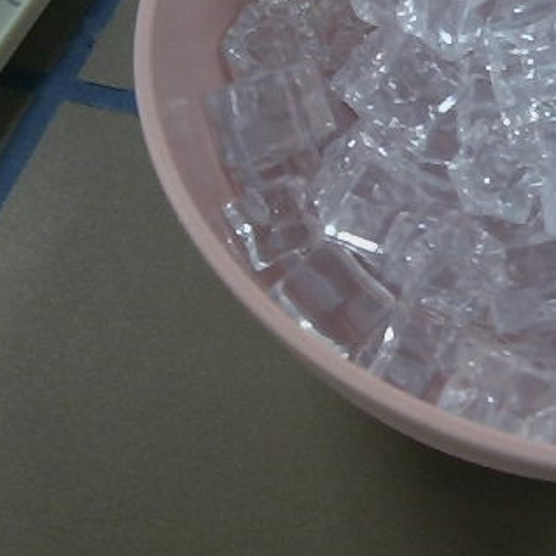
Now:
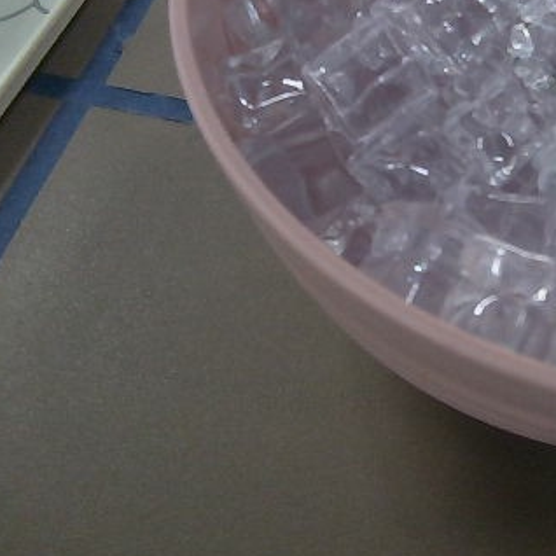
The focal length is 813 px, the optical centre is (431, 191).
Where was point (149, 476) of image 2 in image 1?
[125, 465]
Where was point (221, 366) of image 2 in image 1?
[193, 359]
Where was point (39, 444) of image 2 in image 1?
[18, 435]
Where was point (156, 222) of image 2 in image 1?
[129, 219]
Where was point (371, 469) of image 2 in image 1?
[337, 458]
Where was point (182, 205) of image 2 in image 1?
[155, 202]
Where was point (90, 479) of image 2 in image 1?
[68, 468]
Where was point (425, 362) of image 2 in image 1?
moved
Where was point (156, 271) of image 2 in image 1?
[130, 267]
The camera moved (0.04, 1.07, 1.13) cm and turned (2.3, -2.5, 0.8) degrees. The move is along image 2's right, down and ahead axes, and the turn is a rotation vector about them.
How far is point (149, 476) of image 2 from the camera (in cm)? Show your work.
Same point in image 1: (125, 465)
Lens distortion: small
With the camera's turn undone = (125, 465) rotated by (-2.3, 2.5, -0.8) degrees = (165, 501)
Parallax in y = 501 - 476 = 25 px
Pixels from centre = 501 - 191 = 310 px
Depth = (focal length × move down - pixels from centre × move ahead) / parallax = (813 × 1.07 - 310 × 1.13) / 25 = (869.91 - 350.3) / 25 = 519.61 / 25 = 20.8 cm
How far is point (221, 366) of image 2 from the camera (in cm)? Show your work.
Same point in image 1: (193, 359)
Lens distortion: small
With the camera's turn undone = (193, 359) rotated by (-2.3, 2.5, -0.8) degrees = (232, 394)
Parallax in y = 394 - 366 = 28 px
Pixels from centre = 394 - 191 = 203 px
Depth = (focal length × move down - pixels from centre × move ahead) / parallax = (813 × 1.07 - 203 × 1.13) / 28 = (869.91 - 229.39) / 28 = 640.52 / 28 = 22.9 cm
